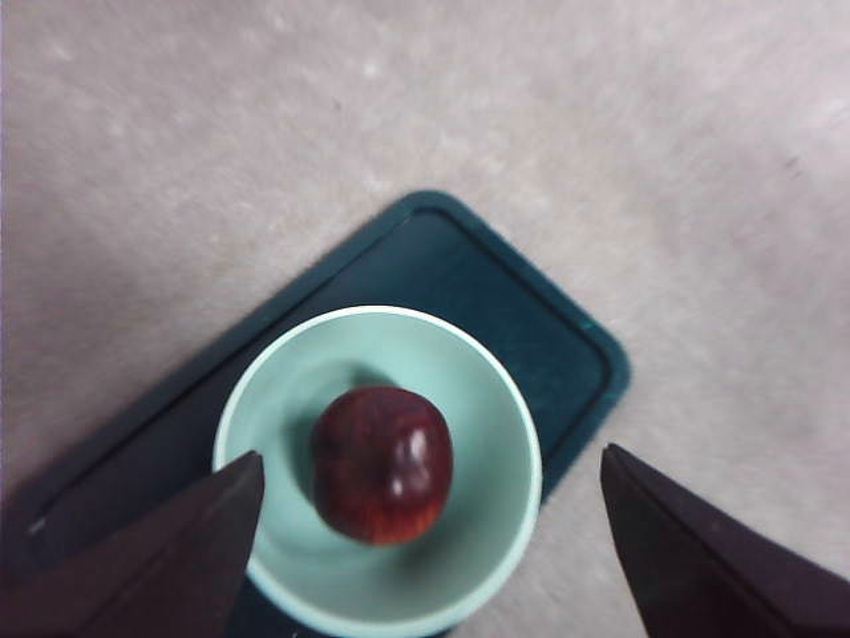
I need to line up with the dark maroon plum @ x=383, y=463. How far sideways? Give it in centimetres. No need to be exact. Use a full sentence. Lining my fingers up with the dark maroon plum @ x=383, y=463 takes a sideways move of 2 centimetres left.
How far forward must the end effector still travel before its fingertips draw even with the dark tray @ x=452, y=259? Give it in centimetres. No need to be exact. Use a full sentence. The axial distance from the jaws to the dark tray @ x=452, y=259 is 22 centimetres.
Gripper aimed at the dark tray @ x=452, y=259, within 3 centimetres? yep
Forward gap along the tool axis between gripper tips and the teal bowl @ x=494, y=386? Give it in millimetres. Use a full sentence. The forward distance from the fingertips along the tool axis to the teal bowl @ x=494, y=386 is 126 millimetres.
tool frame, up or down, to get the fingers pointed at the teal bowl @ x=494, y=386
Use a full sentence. For pointing at the teal bowl @ x=494, y=386, the required vertical shift in the gripper's frame is down.
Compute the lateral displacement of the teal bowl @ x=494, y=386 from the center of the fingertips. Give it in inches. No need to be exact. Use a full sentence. Measured left/right from the fingertips, the teal bowl @ x=494, y=386 sits 1 inch right.
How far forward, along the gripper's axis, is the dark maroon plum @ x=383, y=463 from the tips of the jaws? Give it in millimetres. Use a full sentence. Projected onto the approach axis, the distance from the fingertips to the dark maroon plum @ x=383, y=463 comes to 91 millimetres.
